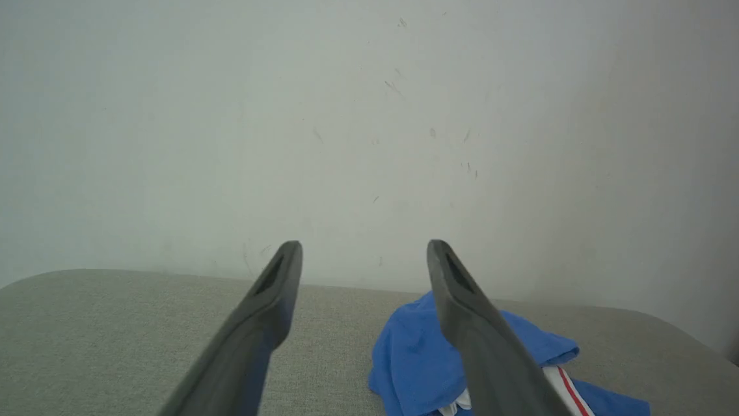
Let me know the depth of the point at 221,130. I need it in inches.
21.1 in.
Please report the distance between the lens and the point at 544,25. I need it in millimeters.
510 mm.
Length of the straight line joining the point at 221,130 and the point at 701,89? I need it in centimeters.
87.5 cm.
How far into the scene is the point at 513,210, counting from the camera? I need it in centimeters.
61.0 cm.
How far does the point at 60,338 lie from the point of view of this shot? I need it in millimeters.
310 mm.
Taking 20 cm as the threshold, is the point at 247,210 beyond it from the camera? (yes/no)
Yes.
